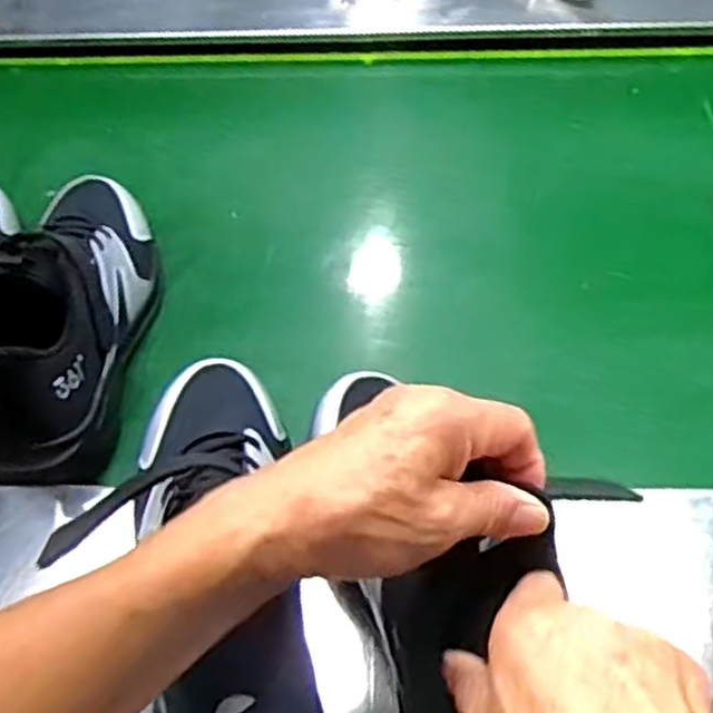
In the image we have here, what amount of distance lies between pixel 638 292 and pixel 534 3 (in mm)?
439

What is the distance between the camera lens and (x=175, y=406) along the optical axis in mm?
538

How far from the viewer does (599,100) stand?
2.958ft

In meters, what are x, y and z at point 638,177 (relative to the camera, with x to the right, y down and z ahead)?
(0.262, -0.163, 0.814)

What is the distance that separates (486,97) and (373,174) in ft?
0.530

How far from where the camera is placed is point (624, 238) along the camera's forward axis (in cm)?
75.1

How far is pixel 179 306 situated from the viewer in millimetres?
728

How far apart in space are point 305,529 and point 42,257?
347 mm

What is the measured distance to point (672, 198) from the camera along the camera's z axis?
78.6 cm

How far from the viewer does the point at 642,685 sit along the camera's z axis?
28.8cm

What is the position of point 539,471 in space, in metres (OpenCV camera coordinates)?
(0.080, 0.052, 0.370)

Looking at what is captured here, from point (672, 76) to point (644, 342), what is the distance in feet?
1.302

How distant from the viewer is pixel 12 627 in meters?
0.283

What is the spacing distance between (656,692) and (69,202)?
589 millimetres

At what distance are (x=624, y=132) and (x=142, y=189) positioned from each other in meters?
0.478

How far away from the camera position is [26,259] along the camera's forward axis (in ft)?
1.819

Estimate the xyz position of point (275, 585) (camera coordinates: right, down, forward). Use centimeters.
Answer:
(-3.1, 8.8, 31.2)

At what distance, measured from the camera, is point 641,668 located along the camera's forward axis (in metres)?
0.294
